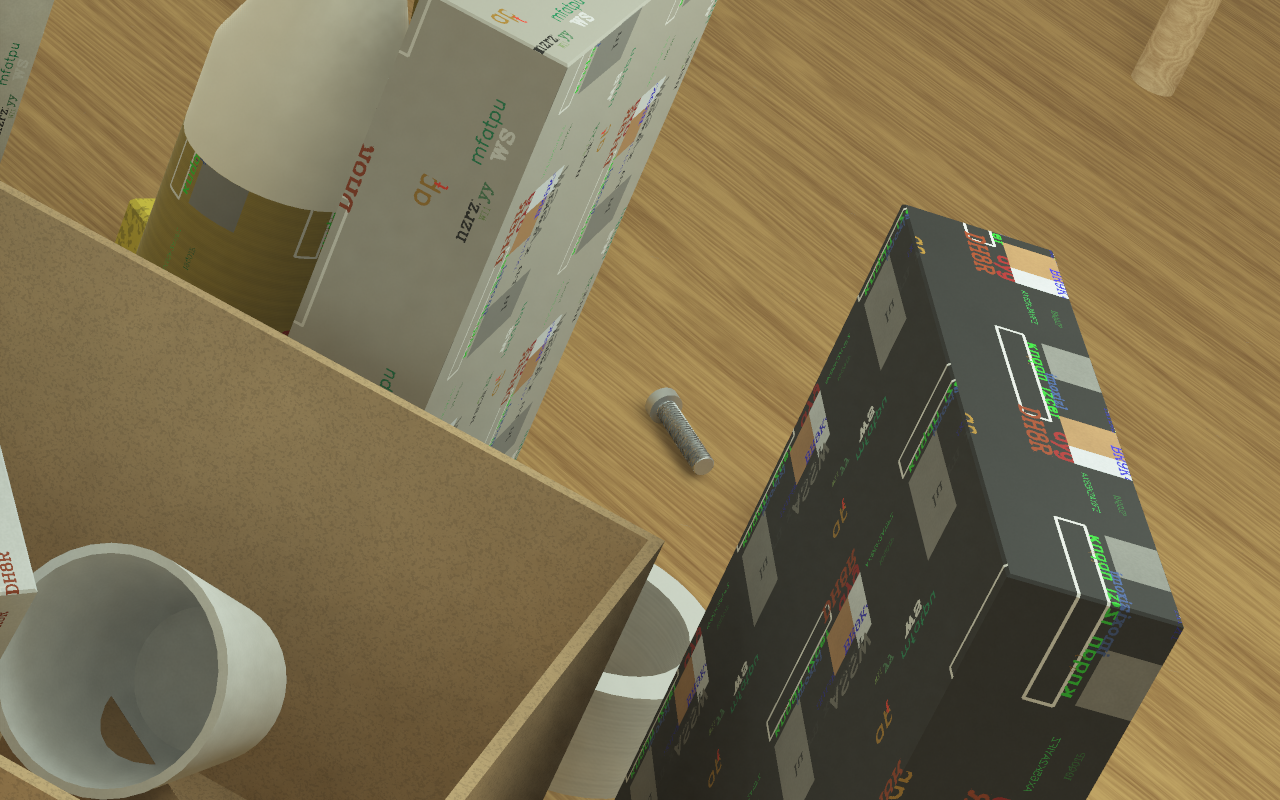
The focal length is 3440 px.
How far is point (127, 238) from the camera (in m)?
1.423
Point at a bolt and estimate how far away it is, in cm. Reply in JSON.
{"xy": [679, 428], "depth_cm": 149.2}
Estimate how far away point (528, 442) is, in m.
1.456
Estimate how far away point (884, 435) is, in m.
1.014
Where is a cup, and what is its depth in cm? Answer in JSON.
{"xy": [139, 661], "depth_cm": 109.1}
